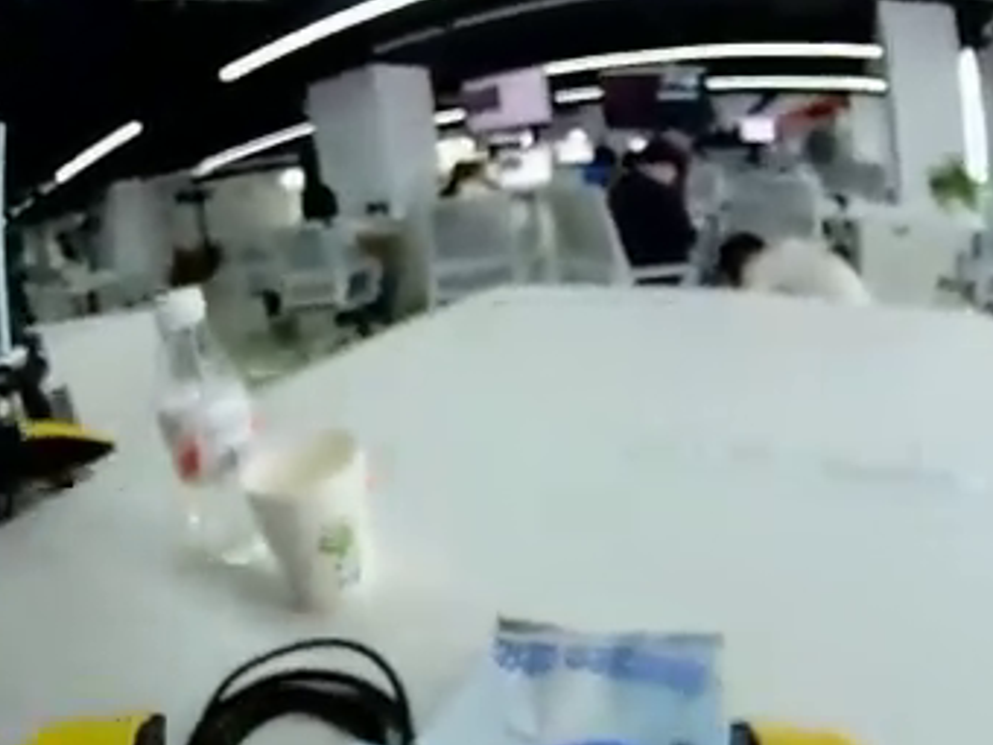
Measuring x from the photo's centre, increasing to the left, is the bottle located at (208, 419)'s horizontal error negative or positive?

Positive

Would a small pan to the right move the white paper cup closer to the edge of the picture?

Yes

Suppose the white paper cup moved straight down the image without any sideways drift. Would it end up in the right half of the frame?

No

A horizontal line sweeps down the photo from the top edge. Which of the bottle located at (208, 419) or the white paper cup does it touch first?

The bottle

